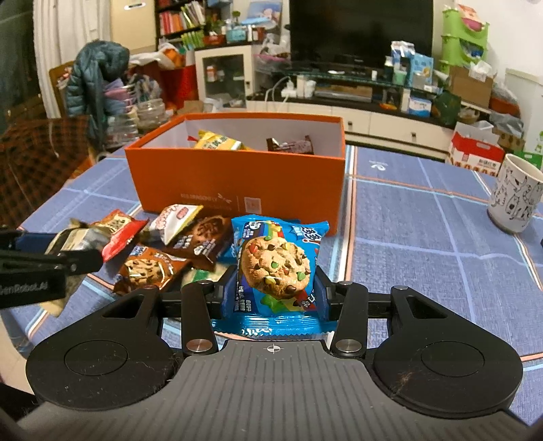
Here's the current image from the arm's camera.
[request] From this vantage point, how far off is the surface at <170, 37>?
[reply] 1.77 m.
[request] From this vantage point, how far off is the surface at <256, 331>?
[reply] 0.11 m.
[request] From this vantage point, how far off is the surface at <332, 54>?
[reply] 1.50 m.
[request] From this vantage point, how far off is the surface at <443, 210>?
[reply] 0.34 m.
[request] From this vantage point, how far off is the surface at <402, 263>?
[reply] 0.26 m.
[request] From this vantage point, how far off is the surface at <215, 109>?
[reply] 1.61 m.
